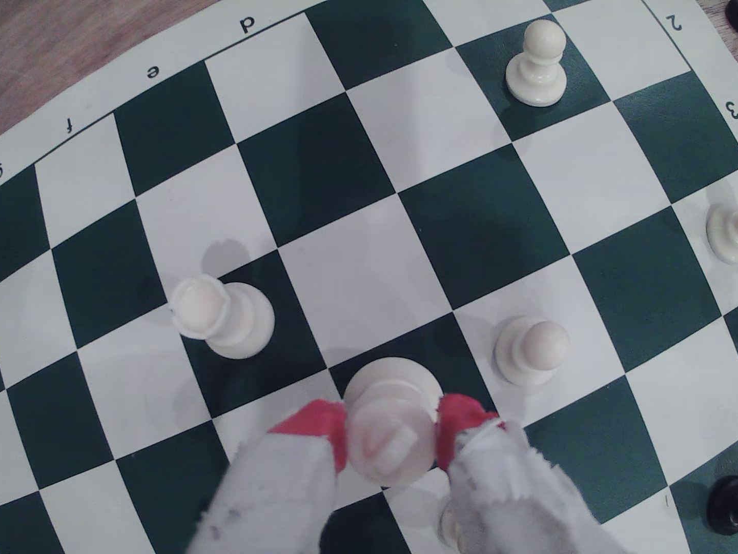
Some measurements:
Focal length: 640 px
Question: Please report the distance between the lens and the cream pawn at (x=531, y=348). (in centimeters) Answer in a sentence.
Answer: The camera is separated from the cream pawn at (x=531, y=348) by 14.0 cm.

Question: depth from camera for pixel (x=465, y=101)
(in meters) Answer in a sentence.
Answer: The camera sees pixel (x=465, y=101) at a depth of 0.182 m.

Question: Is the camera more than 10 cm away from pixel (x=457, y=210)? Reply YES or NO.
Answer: YES.

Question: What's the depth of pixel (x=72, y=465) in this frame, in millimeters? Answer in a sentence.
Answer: Pixel (x=72, y=465) lies at roughly 175 mm from the camera.

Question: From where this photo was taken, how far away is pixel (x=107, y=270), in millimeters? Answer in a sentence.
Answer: From the lens, pixel (x=107, y=270) is about 186 mm away.

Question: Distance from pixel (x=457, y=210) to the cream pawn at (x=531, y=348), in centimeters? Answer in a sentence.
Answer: A straight line from the cream pawn at (x=531, y=348) to pixel (x=457, y=210) would be 5.1 cm long.

